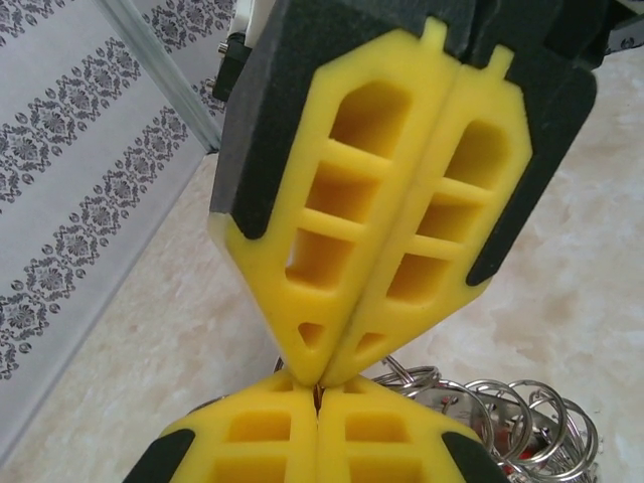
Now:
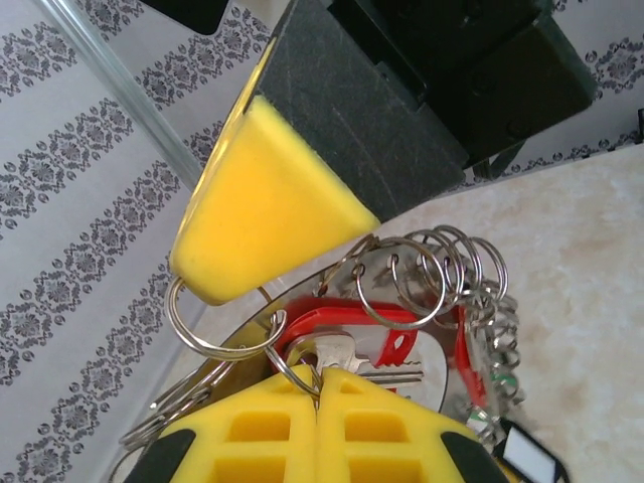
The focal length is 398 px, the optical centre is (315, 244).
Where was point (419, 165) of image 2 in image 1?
moved
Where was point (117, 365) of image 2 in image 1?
[67, 266]
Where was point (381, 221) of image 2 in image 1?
moved
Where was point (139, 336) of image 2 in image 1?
[93, 237]
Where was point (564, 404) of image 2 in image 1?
[549, 315]
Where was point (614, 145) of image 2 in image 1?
[641, 43]
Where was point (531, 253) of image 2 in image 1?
hidden
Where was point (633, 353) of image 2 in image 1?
[633, 264]
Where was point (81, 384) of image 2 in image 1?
[24, 283]
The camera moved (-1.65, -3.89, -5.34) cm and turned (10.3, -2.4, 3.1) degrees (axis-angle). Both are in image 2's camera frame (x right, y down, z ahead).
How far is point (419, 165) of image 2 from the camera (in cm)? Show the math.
Same point in image 1: it moved, so can't triangulate
Estimated depth ~ 8.9 cm
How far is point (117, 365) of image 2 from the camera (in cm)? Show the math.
Same point in image 1: (67, 266)
Lens distortion: small
Without the rotation = (67, 266) rotated by (-10.3, 2.4, -3.1) degrees = (86, 351)
Disparity in x = 86 - 117 = -31 px
Pixels from centre = 86 - 315 = -229 px
Depth = (focal length * move right - pixels from centre * move ahead) / disparity = (398 * (-1.65) - (-229) * (-5.34)) / (-31) = (-656.7 - 1222.86) / (-31) = -1879.56 / (-31) = 60.6 cm
